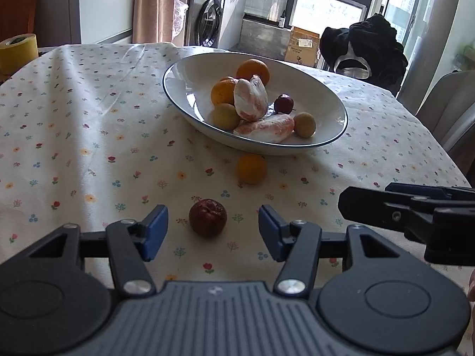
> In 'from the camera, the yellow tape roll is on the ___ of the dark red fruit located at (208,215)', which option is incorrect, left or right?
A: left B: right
B
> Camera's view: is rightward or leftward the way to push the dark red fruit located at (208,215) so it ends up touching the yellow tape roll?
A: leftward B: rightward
A
